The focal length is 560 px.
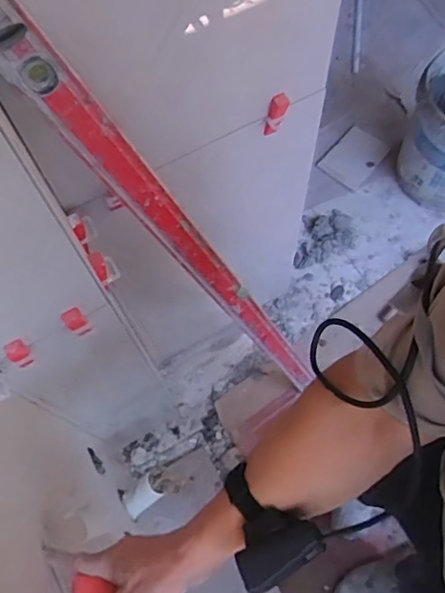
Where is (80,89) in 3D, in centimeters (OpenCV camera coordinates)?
(-12.9, -18.8, 49.8)

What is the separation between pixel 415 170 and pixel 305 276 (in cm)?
39.9

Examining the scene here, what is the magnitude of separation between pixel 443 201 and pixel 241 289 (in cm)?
83.2

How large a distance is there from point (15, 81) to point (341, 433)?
1.300 ft

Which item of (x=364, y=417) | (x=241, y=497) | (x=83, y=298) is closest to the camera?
(x=364, y=417)

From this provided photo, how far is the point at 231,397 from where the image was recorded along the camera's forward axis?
135.4cm

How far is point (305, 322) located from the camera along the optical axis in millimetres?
1408

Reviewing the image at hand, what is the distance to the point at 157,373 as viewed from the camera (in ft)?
4.433

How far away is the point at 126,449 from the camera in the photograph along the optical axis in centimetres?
131.0

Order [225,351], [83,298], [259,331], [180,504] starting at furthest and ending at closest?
1. [225,351]
2. [180,504]
3. [259,331]
4. [83,298]

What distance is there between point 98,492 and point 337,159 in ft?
3.449

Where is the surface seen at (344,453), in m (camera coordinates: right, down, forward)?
(0.097, 0.124, 0.459)

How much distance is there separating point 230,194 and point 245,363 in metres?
0.420

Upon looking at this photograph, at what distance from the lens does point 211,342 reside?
4.567 feet

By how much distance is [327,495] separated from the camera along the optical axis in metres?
0.475

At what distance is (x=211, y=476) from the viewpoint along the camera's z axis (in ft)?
4.214

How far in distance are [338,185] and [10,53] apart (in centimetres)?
120.0

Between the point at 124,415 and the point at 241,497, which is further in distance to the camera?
the point at 124,415

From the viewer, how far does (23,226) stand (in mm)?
478

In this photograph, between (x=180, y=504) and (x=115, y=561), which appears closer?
(x=115, y=561)

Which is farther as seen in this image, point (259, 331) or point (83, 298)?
point (259, 331)

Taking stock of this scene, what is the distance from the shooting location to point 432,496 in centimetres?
83.9

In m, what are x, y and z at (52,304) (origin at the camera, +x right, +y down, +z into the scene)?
(-0.183, 0.008, 0.607)
